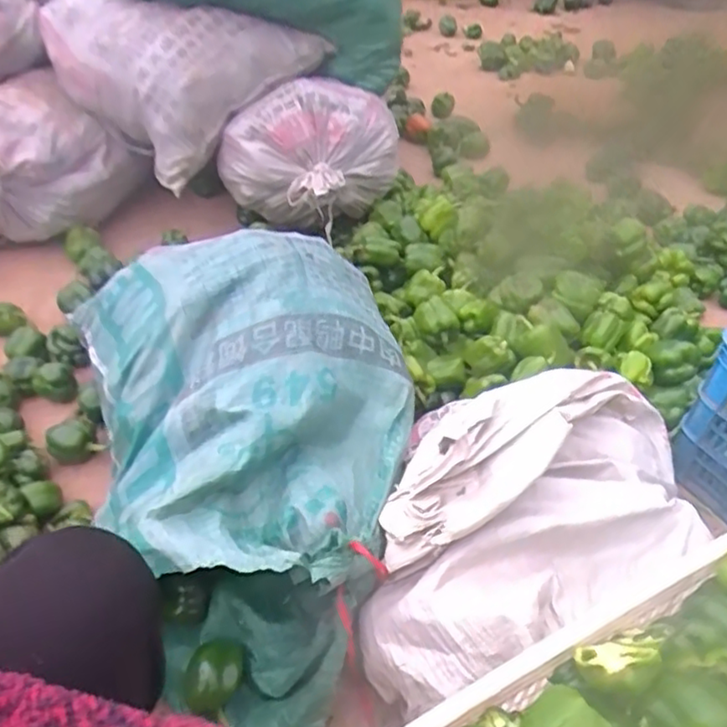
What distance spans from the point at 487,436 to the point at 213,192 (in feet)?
3.747

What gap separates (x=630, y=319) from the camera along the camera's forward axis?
1.181 metres

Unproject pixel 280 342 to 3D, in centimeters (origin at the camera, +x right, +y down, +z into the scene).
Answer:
(-11.2, -2.9, 88.8)

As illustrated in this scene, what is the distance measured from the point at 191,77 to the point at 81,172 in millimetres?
314

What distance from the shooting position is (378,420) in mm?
895

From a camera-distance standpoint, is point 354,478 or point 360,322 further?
point 360,322

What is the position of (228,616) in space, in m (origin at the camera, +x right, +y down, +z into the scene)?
(-0.172, 0.323, 0.843)

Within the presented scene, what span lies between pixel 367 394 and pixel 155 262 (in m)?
0.408

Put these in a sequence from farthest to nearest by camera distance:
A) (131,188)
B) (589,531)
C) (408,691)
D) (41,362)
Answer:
(131,188), (41,362), (589,531), (408,691)

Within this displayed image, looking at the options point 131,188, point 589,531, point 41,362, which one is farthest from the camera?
point 131,188

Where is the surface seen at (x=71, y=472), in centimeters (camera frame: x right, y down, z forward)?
(-47.5, 17.8, 107.6)

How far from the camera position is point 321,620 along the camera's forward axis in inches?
31.09

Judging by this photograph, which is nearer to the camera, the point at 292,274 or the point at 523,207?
the point at 292,274

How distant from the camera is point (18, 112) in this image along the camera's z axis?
141.0cm

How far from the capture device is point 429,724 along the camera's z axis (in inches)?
21.62

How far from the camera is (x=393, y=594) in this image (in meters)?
0.776

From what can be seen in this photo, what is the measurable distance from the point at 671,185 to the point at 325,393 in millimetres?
1294

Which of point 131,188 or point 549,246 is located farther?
point 131,188

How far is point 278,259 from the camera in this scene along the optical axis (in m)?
0.977

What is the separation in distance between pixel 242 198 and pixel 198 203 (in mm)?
284

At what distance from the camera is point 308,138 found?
4.410ft

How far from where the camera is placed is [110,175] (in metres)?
1.488

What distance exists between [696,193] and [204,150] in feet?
4.092
